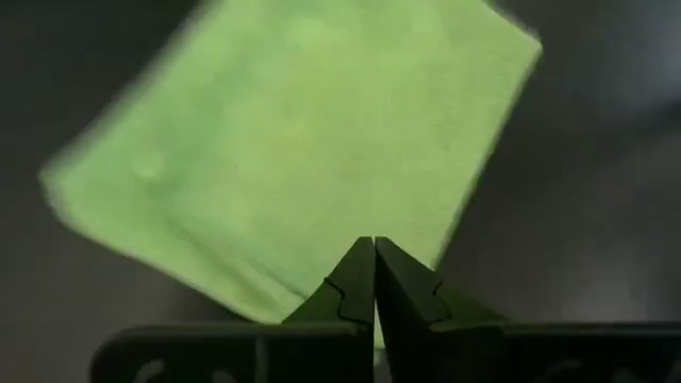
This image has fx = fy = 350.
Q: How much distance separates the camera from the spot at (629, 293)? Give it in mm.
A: around 193 millimeters
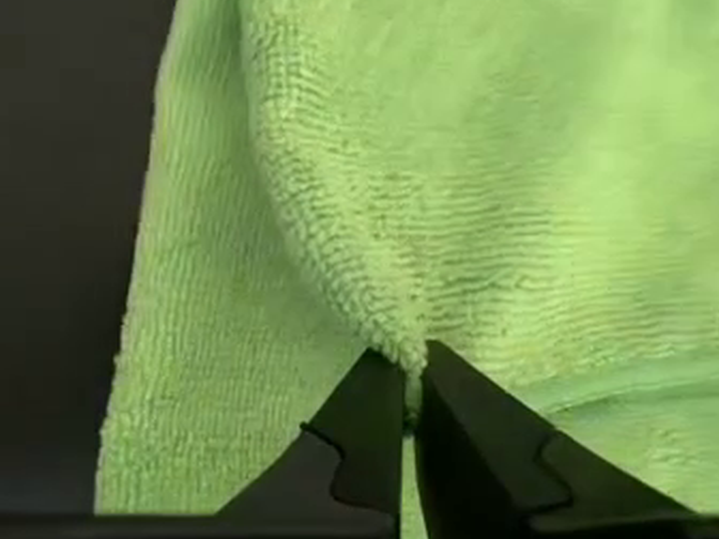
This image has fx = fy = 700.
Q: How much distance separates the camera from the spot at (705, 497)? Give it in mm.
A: around 159 millimeters
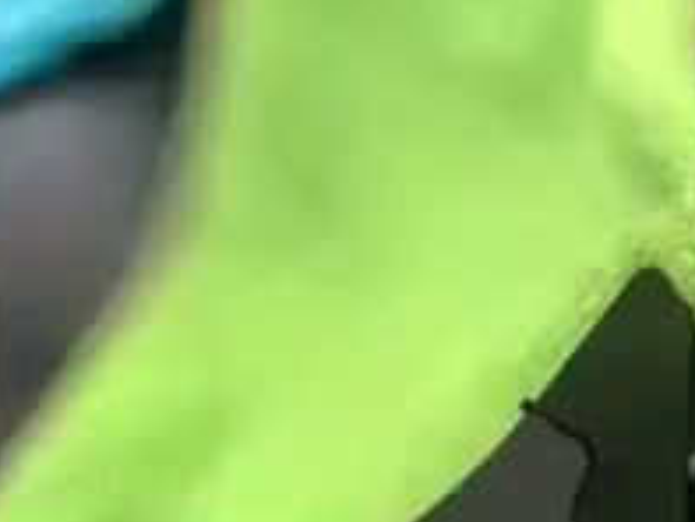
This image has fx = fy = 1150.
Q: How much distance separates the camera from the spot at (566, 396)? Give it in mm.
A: around 77 millimeters
